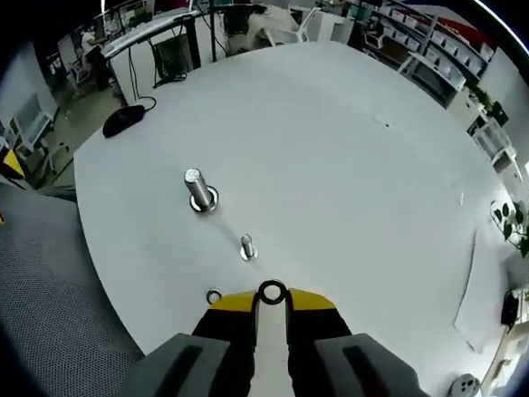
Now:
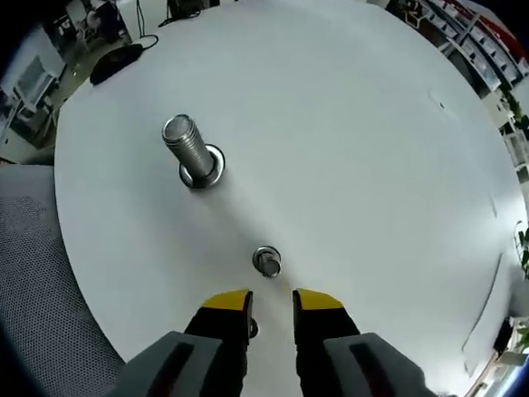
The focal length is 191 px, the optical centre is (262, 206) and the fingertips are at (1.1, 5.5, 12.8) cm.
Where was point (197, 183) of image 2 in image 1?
[202, 209]
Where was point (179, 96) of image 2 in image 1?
[181, 149]
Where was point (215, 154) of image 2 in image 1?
[211, 192]
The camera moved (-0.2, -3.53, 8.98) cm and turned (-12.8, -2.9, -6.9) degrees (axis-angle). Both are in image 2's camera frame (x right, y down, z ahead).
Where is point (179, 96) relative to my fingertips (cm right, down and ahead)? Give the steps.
Same point in image 1: (181, 149)
Lens distortion: too large to triangulate
Depth by eye: about 17.7 cm
Right of the camera: about -9.5 cm
Down from the camera: about -12.6 cm
From the fingertips = (right, down, depth) - fingertips = (-9.5, -12.6, 17.7) - (1.1, 5.5, 12.8) = (-10.6, -18.1, 4.9) cm
Would the fingertips close on that exact spot? no
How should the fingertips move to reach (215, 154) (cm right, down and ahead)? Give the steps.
Same point in image 1: (211, 192)
Lens distortion: too large to triangulate
Depth by eye: about 15.0 cm
Right of the camera: about -3.9 cm
Down from the camera: about -4.3 cm
From the fingertips = (right, down, depth) - fingertips = (-3.9, -4.3, 15.0) - (1.1, 5.5, 12.8) = (-5.0, -9.8, 2.2) cm
Would the fingertips close on that exact spot? no
